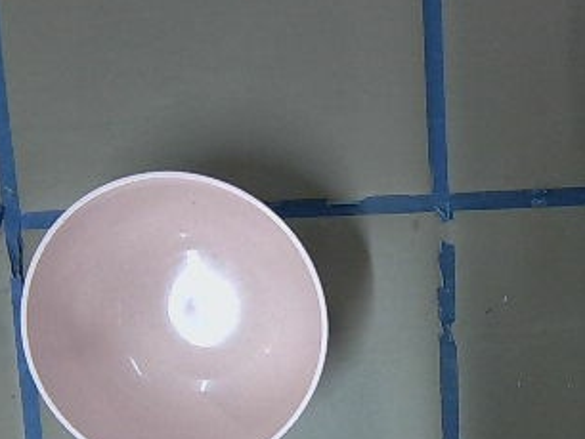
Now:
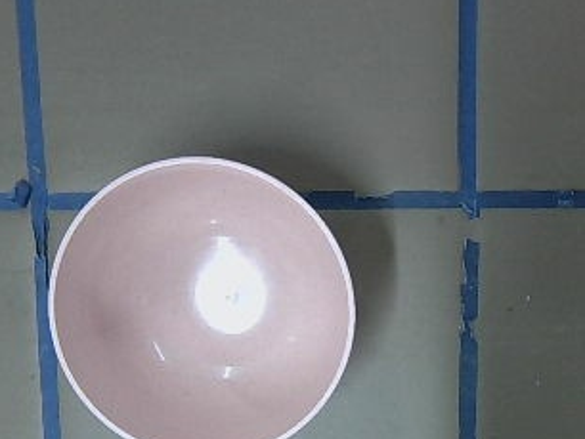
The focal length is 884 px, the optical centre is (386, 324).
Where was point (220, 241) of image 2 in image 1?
[192, 254]
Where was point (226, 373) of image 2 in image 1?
[203, 386]
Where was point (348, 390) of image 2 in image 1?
[329, 398]
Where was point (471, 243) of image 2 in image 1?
[446, 246]
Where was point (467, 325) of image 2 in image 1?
[446, 328]
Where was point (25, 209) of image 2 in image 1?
out of view
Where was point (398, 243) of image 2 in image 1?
[373, 249]
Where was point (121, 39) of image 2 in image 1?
[86, 56]
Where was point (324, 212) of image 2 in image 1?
[294, 221]
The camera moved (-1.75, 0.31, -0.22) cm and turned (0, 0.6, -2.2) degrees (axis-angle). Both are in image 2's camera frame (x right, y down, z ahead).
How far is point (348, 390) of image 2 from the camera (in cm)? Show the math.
Match in image 1: (329, 398)
Lens distortion: small
Without the rotation = (329, 398) rotated by (0, -0.6, 2.2) degrees = (317, 396)
Parallax in x = 317 − 348 = -31 px
Pixels from centre = 317 − 386 = -69 px
Depth = (focal length × move right − pixels from centre × move ahead) / parallax = (884 × (-1.75) − (-69) × (-0.22)) / (-31) = (-1547 − 15.18) / (-31) = -1562.18 / (-31) = 50.4 cm
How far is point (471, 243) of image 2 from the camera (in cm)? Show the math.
Match in image 1: (446, 246)
Lens distortion: small
Without the rotation = (446, 246) rotated by (0, -0.6, 2.2) degrees = (440, 248)
Parallax in x = 440 − 471 = -31 px
Pixels from centre = 440 − 386 = 54 px
Depth = (focal length × move right − pixels from centre × move ahead) / parallax = (884 × (-1.75) − 54 × (-0.22)) / (-31) = (-1547 − (-11.88)) / (-31) = -1535.12 / (-31) = 49.5 cm
